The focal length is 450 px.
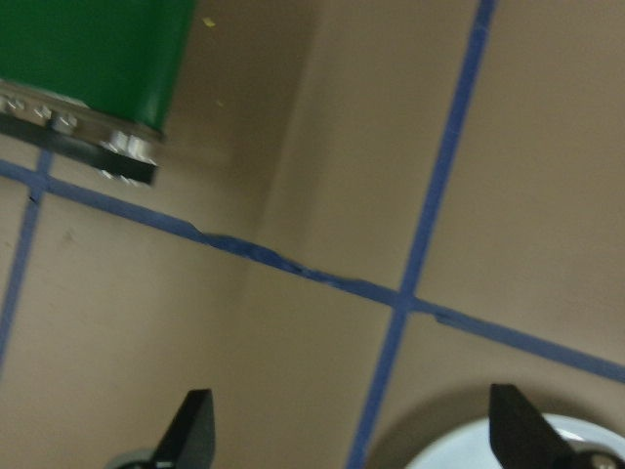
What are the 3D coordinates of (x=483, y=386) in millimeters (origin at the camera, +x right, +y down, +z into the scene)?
(99, 90, 267)

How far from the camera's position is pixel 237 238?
27.8 centimetres

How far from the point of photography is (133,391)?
290 mm

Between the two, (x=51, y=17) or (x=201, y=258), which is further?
(x=201, y=258)

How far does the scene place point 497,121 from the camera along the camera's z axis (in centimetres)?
25.9

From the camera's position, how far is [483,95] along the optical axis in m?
0.259

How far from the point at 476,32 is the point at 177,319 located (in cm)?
24.8

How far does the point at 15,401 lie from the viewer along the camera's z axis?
0.984 ft

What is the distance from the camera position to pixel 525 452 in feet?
0.392

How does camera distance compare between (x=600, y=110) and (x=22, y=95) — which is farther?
(x=600, y=110)

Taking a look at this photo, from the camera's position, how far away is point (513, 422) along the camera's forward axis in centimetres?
12.8

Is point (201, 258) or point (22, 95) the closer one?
point (22, 95)

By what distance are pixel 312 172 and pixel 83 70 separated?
5.06 inches

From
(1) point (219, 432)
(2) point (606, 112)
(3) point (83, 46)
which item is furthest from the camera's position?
(1) point (219, 432)

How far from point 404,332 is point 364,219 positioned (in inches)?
2.83

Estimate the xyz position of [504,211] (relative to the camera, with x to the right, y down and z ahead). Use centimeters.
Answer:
(10.9, -1.3, 26.1)

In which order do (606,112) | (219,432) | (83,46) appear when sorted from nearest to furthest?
(83,46)
(606,112)
(219,432)

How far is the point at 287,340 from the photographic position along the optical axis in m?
0.278

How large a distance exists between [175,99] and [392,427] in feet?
0.789

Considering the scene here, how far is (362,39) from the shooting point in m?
0.265

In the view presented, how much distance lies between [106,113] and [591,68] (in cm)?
25.8

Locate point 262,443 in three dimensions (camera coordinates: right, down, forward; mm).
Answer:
(-34, 131, 282)

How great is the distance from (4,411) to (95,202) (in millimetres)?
156
